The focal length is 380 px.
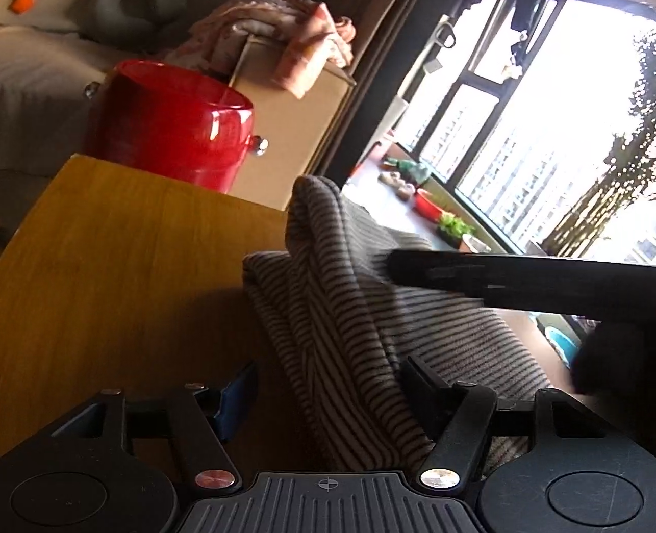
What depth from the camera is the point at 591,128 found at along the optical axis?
1930 millimetres

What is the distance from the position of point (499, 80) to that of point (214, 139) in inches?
118.00

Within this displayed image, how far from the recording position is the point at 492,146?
2714 millimetres

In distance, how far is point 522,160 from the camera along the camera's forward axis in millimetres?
2459

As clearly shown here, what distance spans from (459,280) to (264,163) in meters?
0.702

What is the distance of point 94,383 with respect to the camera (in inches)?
5.22

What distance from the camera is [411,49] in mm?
1198

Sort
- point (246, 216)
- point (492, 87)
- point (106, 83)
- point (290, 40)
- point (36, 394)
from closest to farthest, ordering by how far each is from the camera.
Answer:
point (36, 394), point (246, 216), point (106, 83), point (290, 40), point (492, 87)

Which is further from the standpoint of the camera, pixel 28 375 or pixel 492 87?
pixel 492 87

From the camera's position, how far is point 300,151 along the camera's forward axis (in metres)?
0.794

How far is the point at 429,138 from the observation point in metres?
3.392

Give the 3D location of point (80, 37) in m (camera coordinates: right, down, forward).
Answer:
(-0.761, -0.714, 0.833)

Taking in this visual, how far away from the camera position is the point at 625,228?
63.84 inches

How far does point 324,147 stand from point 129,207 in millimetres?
841

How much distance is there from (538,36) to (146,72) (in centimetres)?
304.9

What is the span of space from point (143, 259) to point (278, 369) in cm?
10.3

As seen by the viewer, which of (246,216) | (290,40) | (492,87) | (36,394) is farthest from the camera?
(492,87)

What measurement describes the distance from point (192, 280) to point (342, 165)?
4.079ft

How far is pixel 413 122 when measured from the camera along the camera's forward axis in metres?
3.659

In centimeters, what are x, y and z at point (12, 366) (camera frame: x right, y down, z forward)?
(-13.1, 4.1, 11.4)

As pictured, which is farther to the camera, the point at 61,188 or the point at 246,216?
the point at 246,216

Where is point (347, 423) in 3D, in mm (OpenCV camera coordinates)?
(7, 56, 128)

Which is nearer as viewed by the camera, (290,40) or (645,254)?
(290,40)
